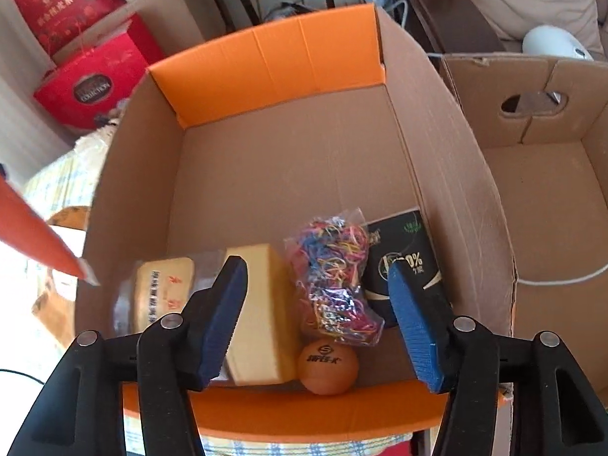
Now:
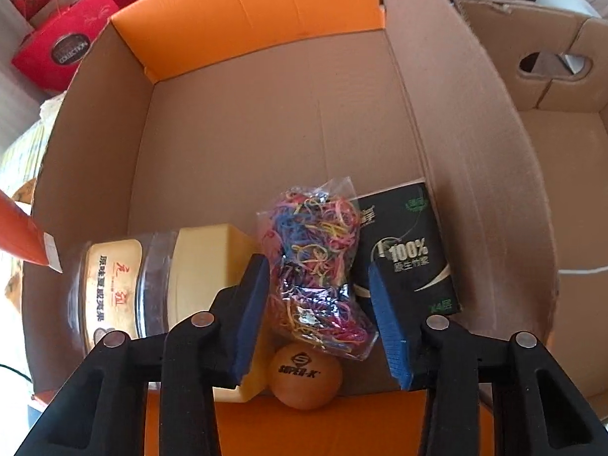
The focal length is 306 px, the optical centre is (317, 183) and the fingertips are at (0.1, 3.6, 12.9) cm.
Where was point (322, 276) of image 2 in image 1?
[341, 281]
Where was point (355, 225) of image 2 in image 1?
[365, 244]
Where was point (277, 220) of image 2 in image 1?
[304, 242]
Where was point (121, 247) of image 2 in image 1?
[173, 263]
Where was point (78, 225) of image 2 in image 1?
[126, 246]
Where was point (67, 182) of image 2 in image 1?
[116, 210]
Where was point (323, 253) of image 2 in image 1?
[342, 264]
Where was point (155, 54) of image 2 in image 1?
[187, 104]
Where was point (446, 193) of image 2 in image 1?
[436, 218]
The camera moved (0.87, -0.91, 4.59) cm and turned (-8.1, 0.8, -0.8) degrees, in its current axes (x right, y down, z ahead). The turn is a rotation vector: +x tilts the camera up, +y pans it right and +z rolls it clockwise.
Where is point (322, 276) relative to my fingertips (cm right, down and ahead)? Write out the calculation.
Same point in image 1: (341, 281)
Lens distortion: small
Without the rotation = (341, 281) rotated by (8.1, -0.8, 0.8) degrees = (335, 235)
Disparity in y = 235 − 276 = -41 px
Pixels from centre = 235 − 183 = 52 px
Depth = (focal length × move down − pixels from centre × move ahead) / disparity = (306 × (-0.91) − 52 × 4.59) / (-41) = (-278.46 − 238.68) / (-41) = -517.14 / (-41) = 12.6 cm
Right of the camera ≈ 0.2 cm
Down from the camera ≈ 4.0 cm
From the fingertips = (right, down, depth) − fingertips = (0.2, 4.0, 12.6) − (0.1, 3.6, 12.9) = (0.1, 0.4, -0.3) cm
Between the fingers? yes
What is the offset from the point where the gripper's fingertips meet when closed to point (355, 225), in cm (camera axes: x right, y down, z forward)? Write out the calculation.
Same point in image 1: (365, 244)
Lens distortion: small
Without the rotation = (365, 244) rotated by (8.1, -0.8, 0.8) degrees = (359, 201)
Disparity in y = 201 − 225 = -24 px
Pixels from centre = 201 − 183 = 18 px
Depth = (focal length × move down − pixels from centre × move ahead) / disparity = (306 × (-0.91) − 18 × 4.59) / (-24) = (-278.46 − 82.62) / (-24) = -361.08 / (-24) = 15.0 cm
Right of the camera = (x − centre x) × depth / focal length = (355 − 317) × 15.0 / 306 = 1.9 cm
Down from the camera = (y − centre y) × depth / focal length = (225 − 183) × 15.0 / 306 = 2.1 cm
From the fingertips = (right, down, depth) − fingertips = (1.9, 2.1, 15.0) − (0.1, 3.6, 12.9) = (1.8, -1.5, 2.1) cm
Between the fingers? no
